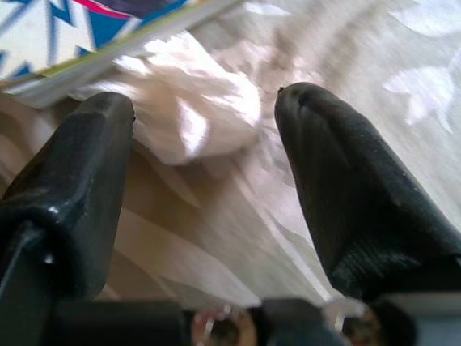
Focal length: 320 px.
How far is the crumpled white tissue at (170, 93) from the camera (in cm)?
10.5
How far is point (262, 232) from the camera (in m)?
0.104
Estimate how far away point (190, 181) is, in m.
0.108
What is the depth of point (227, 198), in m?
0.107
